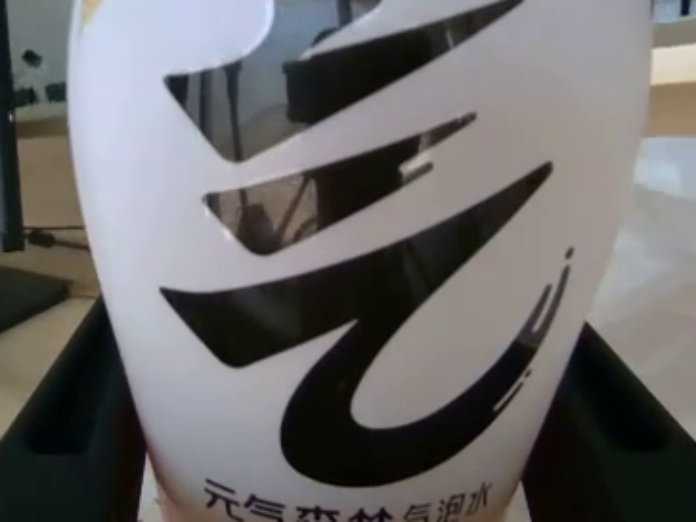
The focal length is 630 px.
Say the depth of point (482, 515).
Answer:
3 inches
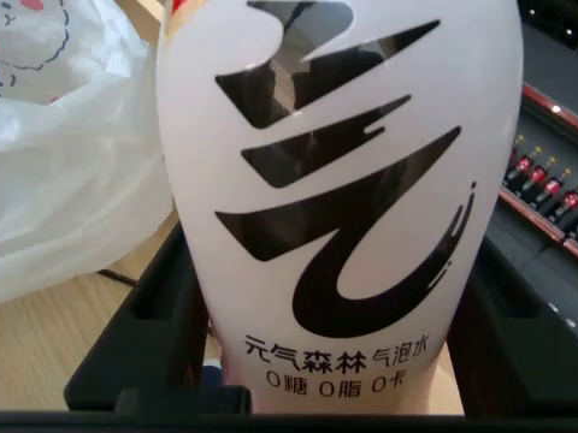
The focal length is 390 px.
Say the depth of point (21, 201).
Answer:
7 inches
